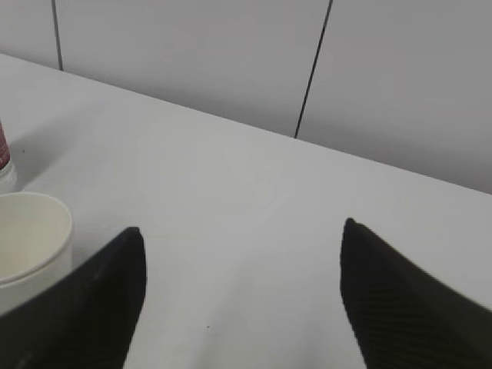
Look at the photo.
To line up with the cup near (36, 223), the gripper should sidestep left.
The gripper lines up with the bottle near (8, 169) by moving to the left.
